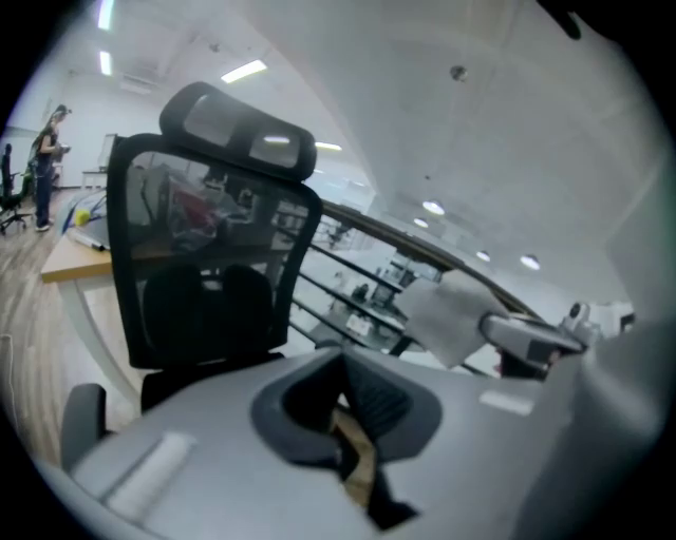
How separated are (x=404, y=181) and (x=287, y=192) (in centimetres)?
489.4

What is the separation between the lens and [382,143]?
7.687 ft

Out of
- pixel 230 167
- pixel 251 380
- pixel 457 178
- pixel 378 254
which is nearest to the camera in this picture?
pixel 251 380

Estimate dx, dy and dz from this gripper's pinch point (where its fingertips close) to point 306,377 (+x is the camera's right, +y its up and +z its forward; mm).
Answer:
(-24, -1, -39)

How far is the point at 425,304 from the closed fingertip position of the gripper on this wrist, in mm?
98

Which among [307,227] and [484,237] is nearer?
[307,227]

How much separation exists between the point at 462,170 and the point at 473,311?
416.7cm

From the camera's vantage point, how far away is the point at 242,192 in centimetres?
29.9

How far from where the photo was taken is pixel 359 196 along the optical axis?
187.76 inches

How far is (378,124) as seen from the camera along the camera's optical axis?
6.108 feet

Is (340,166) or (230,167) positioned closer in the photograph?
(230,167)

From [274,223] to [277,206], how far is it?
43 mm

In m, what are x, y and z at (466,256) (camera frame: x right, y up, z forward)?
(5.012, 0.549, 5.269)

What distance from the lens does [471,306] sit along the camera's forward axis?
0.13 meters

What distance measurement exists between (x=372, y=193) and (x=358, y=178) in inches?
24.86

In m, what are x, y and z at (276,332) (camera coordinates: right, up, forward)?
(-0.199, -0.197, 0.463)

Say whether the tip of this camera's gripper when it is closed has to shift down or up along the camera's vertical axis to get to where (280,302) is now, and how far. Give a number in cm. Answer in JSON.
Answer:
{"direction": "down", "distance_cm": 4.0}

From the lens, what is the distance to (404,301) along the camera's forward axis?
173 mm

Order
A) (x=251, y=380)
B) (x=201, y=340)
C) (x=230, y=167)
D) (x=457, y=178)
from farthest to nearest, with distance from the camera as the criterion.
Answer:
(x=457, y=178)
(x=201, y=340)
(x=230, y=167)
(x=251, y=380)

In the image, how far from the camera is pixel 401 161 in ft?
10.78

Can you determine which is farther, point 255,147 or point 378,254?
point 378,254

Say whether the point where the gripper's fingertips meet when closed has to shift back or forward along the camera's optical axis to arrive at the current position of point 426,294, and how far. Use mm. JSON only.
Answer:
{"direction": "forward", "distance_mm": 48}

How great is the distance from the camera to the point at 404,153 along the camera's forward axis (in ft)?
9.75

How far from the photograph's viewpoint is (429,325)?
15.5cm

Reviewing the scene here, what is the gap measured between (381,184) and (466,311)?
4.50m

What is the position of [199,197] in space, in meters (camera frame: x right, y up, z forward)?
(-0.281, 0.147, 0.239)

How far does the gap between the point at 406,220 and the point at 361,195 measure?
7.628 feet
